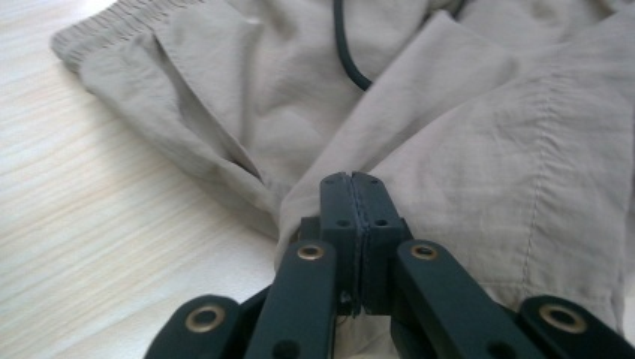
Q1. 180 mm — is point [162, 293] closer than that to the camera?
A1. yes

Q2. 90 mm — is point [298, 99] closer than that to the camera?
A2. no

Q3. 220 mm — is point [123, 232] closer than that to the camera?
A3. yes

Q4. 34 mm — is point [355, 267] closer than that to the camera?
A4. no

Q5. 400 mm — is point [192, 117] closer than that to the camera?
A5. yes

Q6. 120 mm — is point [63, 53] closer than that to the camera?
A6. no

